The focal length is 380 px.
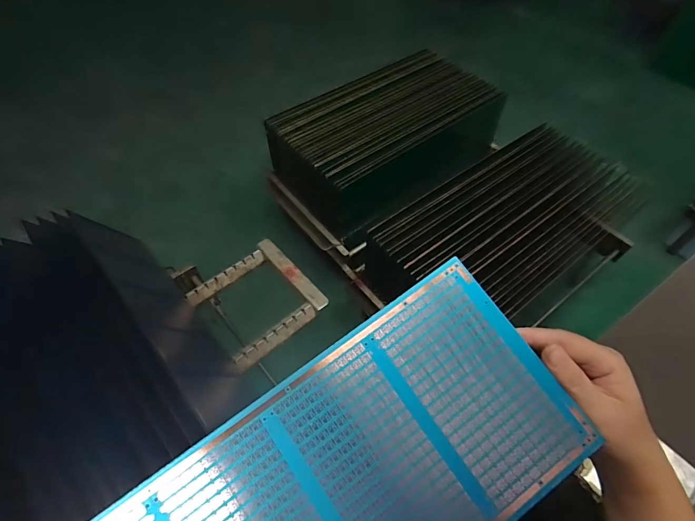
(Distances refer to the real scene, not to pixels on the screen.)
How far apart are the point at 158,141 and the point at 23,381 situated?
1332mm

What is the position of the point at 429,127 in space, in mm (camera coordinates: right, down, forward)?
(214, -345, 989)

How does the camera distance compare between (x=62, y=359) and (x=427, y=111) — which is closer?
(x=62, y=359)

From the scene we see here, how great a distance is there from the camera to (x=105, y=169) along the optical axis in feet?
4.635

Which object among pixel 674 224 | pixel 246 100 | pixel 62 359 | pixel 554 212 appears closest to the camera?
pixel 62 359

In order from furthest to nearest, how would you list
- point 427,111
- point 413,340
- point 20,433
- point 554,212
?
1. point 427,111
2. point 554,212
3. point 20,433
4. point 413,340

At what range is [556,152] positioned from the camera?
918 millimetres

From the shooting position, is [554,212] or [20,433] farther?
[554,212]

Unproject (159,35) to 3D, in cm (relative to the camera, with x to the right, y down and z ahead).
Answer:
(-74.6, -89.2, 150.8)

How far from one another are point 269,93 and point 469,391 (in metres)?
1.846

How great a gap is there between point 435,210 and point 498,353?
1.888 feet

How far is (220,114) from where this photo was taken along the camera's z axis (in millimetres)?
1698

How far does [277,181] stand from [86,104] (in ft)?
2.754

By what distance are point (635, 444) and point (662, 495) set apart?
3.9 cm

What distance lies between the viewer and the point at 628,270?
1281 mm

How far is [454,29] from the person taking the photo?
1.916 m

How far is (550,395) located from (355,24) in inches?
80.00

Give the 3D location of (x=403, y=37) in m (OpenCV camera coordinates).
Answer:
(0.281, -1.130, 1.929)

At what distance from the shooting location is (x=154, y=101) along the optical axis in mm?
1529

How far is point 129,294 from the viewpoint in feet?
1.657

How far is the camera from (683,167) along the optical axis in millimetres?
1148

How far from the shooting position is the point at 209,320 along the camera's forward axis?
0.847 meters
